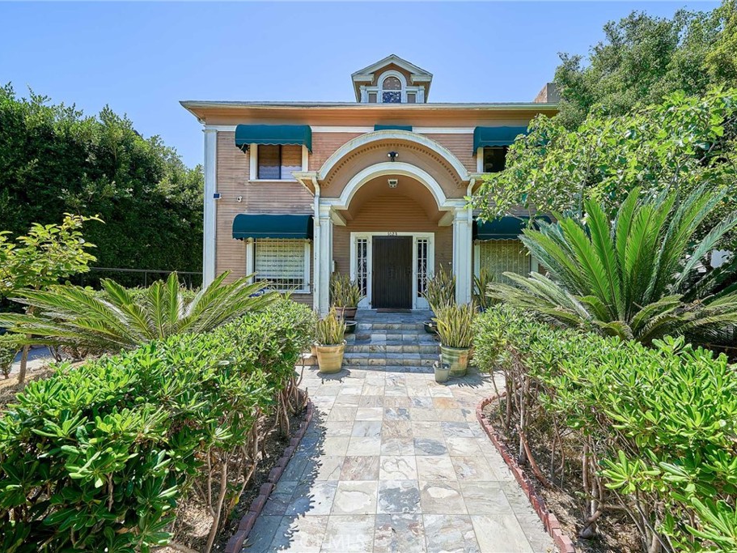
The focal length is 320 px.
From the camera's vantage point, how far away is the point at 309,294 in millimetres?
11204

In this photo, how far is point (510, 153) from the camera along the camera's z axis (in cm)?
757

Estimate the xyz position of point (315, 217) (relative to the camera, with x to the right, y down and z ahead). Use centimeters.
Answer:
(-138, -157, 864)

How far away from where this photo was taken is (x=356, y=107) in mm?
11043

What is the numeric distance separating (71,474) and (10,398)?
6.19m

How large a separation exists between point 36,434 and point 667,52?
20159 millimetres

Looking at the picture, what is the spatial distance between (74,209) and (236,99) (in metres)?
6.47

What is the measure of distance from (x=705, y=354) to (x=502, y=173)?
5.53 metres

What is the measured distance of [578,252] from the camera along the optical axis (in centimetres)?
404

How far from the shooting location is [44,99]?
38.3 feet

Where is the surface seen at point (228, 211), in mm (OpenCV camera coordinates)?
(-4727, -2220, 11321)

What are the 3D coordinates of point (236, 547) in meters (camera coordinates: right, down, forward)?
(-0.99, 2.07, 2.53)

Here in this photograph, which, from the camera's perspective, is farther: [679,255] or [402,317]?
[402,317]

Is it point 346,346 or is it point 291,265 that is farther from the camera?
point 291,265

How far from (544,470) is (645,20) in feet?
73.4

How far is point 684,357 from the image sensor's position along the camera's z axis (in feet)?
7.70

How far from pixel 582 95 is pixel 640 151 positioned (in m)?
11.0

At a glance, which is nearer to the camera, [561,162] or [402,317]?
[561,162]

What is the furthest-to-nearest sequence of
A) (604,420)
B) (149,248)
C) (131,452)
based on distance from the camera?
(149,248), (604,420), (131,452)

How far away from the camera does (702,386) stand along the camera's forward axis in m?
1.69

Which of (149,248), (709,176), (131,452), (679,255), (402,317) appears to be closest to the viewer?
(131,452)

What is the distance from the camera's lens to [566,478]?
10.9ft

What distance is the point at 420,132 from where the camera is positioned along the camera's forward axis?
1123 centimetres
